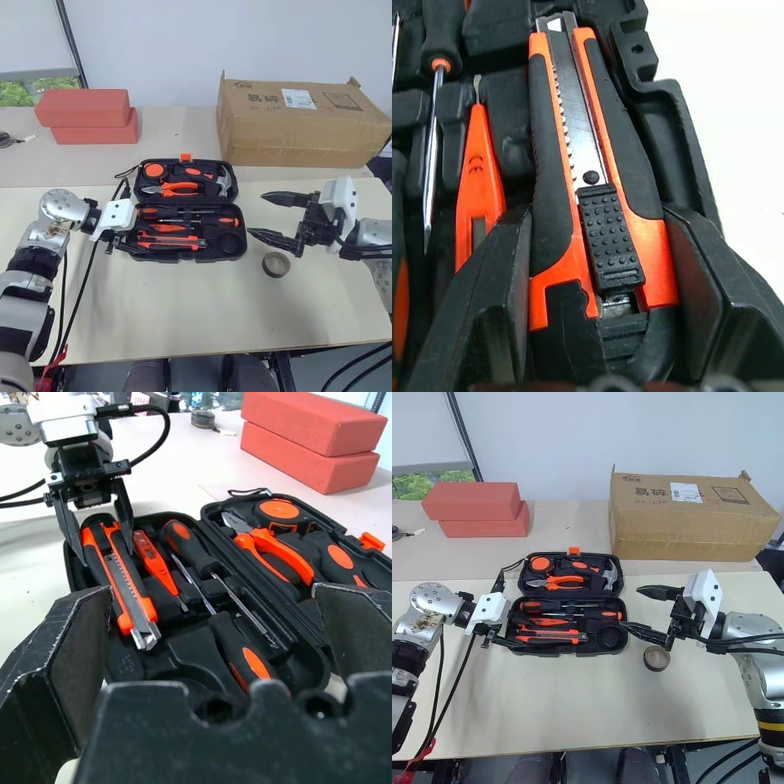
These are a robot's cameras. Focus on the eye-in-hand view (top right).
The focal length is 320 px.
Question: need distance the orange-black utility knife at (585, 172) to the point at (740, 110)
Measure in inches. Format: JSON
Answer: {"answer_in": 3.4}

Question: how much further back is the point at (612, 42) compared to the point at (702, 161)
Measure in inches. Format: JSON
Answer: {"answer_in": 1.1}

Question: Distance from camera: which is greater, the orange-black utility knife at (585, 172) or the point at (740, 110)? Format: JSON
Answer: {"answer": "point at (740, 110)"}

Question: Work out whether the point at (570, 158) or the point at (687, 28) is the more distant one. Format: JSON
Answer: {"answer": "point at (687, 28)"}

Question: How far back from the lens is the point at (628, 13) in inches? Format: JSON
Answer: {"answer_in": 5.6}

